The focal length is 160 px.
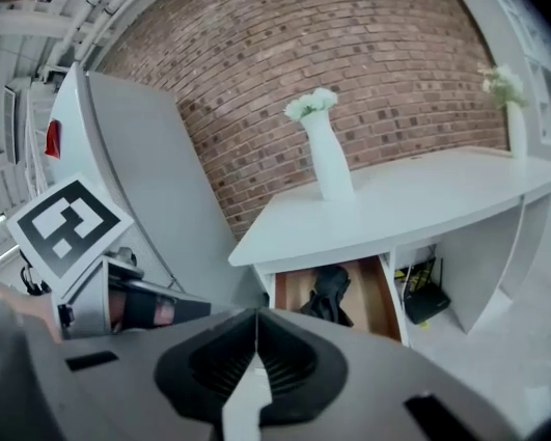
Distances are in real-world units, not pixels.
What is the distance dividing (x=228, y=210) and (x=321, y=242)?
756 millimetres

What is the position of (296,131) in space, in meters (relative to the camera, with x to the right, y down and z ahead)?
(0.108, -0.437, 0.717)

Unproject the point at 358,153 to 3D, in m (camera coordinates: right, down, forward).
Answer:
(0.415, -0.335, 0.714)

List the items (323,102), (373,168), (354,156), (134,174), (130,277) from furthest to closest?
(354,156), (373,168), (134,174), (323,102), (130,277)

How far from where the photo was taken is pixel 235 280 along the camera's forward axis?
2.607ft

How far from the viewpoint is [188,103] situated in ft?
2.281

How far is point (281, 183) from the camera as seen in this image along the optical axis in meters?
0.826

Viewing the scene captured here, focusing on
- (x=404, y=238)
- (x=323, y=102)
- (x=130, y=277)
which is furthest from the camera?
(x=323, y=102)

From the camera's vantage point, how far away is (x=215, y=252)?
2.308ft

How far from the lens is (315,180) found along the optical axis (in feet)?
2.611

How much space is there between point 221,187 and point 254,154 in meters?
0.275

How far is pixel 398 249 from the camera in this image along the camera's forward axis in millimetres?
768

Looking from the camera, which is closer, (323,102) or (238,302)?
(323,102)

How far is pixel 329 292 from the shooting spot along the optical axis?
1.111ft

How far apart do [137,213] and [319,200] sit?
1.845 feet

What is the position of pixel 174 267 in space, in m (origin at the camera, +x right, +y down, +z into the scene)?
(-0.338, 0.157, 0.451)

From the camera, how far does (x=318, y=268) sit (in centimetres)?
48.5

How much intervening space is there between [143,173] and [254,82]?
0.672 meters

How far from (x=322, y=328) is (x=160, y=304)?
97mm

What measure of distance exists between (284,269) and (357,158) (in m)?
0.684

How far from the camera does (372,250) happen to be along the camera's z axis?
0.304m

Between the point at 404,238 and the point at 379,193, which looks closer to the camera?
the point at 404,238
